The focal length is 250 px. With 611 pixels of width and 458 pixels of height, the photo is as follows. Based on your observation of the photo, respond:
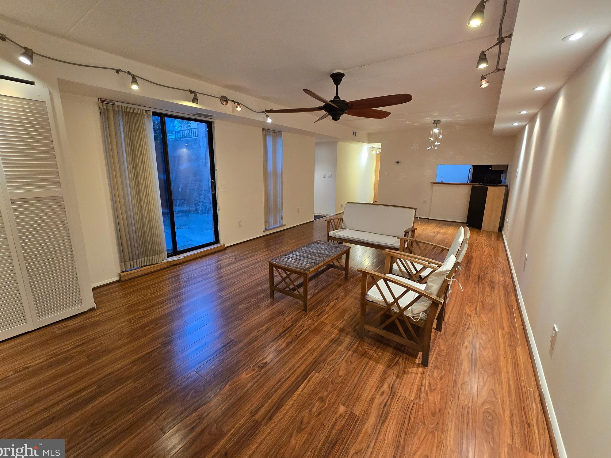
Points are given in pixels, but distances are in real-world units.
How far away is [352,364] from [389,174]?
727cm

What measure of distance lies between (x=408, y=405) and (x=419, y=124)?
6832 millimetres

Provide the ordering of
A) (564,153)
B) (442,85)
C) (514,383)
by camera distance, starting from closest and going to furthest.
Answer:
(514,383) < (564,153) < (442,85)

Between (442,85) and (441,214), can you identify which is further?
(441,214)

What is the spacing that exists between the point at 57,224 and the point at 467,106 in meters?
6.34

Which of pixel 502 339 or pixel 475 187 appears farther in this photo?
pixel 475 187

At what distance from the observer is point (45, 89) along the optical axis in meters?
2.19

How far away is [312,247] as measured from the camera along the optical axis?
11.2 feet

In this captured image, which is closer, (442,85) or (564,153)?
(564,153)

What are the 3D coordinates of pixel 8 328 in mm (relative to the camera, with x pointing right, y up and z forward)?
(-2564, -856, 2159)

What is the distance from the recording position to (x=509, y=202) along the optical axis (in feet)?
18.4

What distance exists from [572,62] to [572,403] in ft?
7.73

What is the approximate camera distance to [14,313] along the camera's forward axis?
2181 mm

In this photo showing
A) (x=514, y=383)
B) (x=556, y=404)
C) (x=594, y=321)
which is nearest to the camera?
(x=594, y=321)

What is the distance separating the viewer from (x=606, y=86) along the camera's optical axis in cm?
152

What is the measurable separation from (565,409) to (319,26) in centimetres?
304

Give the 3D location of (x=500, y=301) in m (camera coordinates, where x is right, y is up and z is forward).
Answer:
(2.24, -0.83, 2.95)

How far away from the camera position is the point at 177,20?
2075mm

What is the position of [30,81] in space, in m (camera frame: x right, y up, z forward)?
(-2.33, 1.25, 2.12)

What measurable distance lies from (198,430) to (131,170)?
3196mm

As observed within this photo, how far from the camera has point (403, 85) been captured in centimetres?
356

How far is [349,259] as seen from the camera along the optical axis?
3.62 metres

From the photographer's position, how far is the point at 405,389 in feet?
5.82
